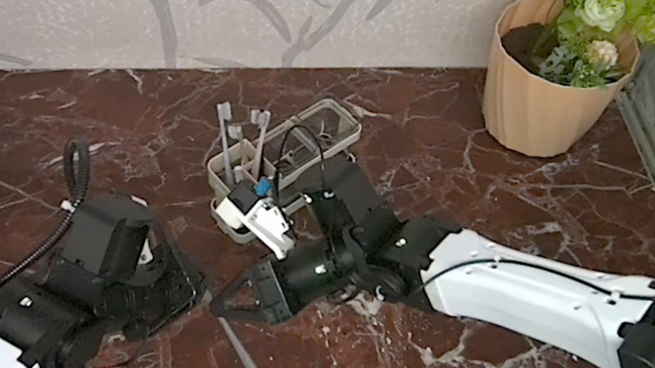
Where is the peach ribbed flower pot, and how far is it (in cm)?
(532, 112), 102.9 cm
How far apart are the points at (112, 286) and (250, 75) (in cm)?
65.4
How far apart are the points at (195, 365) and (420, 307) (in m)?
0.377
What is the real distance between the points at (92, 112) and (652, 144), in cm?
93.3
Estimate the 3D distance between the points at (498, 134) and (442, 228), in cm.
52.5
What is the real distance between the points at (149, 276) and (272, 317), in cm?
13.0
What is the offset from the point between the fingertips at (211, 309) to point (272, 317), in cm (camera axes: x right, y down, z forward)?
6.5, -0.8, -7.1
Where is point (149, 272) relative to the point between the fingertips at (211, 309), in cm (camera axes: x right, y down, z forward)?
-5.4, -5.8, -9.3
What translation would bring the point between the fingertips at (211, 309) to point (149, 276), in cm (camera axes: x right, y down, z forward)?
-5.3, -5.5, -10.0
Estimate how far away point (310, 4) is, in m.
1.174
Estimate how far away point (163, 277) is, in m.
0.698
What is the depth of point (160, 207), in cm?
105.9
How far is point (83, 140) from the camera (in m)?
1.136
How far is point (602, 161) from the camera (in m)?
1.115
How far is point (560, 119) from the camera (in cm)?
104.1
